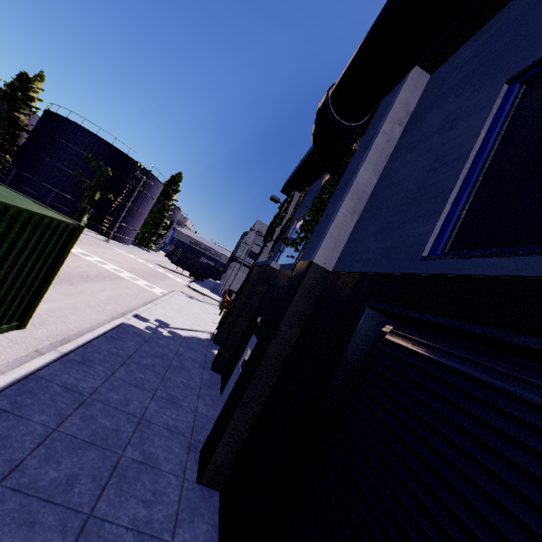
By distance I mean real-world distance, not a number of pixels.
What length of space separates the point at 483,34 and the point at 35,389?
10.7 m

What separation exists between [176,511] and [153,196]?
48872 mm

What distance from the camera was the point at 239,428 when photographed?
5.42 metres

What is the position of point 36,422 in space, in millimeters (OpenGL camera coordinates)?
(-4148, -2678, -4801)

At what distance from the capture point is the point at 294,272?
21.1ft

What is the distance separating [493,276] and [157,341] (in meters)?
11.5

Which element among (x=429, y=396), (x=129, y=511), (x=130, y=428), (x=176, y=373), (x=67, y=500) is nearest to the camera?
(x=429, y=396)

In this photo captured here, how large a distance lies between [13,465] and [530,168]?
7459 millimetres

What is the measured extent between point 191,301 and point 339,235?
820 inches

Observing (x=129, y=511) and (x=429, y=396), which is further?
(x=129, y=511)

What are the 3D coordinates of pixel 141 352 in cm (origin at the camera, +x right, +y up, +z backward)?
(-456, -286, -950)

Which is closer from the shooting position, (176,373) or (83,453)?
(83,453)

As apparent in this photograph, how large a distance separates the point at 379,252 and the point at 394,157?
265 centimetres

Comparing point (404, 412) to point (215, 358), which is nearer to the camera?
point (404, 412)

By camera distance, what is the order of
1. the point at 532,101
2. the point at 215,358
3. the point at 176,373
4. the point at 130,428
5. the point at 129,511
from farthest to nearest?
the point at 215,358 > the point at 176,373 > the point at 130,428 > the point at 129,511 > the point at 532,101

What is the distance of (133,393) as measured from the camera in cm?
703

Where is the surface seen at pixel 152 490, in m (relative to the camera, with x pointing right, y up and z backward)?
(-2.04, -3.77, -4.65)

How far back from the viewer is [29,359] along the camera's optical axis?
21.6 feet

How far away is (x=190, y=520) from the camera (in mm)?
4496

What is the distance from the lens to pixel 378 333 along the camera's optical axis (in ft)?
12.2

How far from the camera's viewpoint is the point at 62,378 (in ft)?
20.3

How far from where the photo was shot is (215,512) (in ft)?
16.0

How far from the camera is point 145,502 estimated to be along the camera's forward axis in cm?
439
